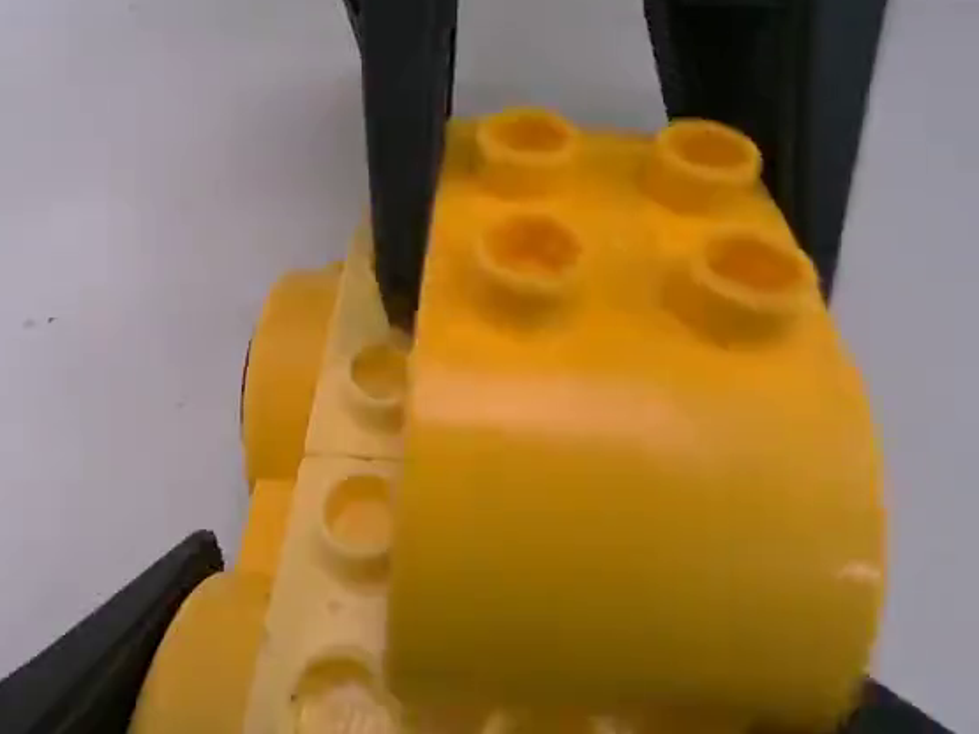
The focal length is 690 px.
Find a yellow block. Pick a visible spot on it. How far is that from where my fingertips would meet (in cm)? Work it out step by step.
Where the fingertips would meet: at (436, 567), depth ≈ 9.5 cm
Yellow block: at (642, 514), depth ≈ 4.7 cm
Ahead = object depth − fingertip depth = 4.7 − 9.5 = -4.8 cm
Right of the fingertips ≈ 1.4 cm
Down from the fingertips ≈ -2.1 cm
Distance = √(ahead² + right² + down²) = √((-4.8)² + 1.4² + (-2.1)²) = 5.4 cm
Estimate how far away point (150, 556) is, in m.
0.103
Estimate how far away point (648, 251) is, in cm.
6.1
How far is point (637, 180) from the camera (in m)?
0.068
